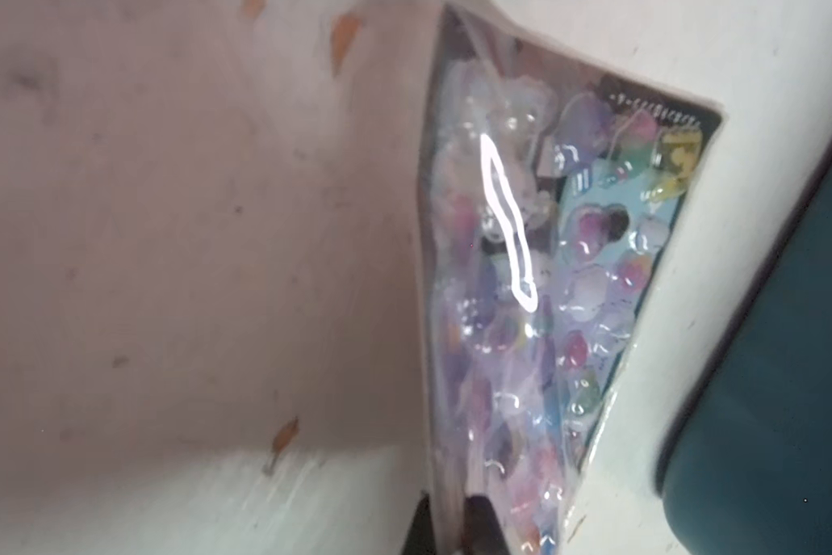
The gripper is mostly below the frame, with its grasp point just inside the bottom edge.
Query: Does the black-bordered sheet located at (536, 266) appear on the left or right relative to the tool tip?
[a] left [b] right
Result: b
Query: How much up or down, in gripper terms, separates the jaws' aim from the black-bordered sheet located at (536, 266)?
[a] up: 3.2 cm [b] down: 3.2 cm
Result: a
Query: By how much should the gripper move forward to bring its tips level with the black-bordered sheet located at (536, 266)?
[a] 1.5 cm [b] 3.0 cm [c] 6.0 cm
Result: b
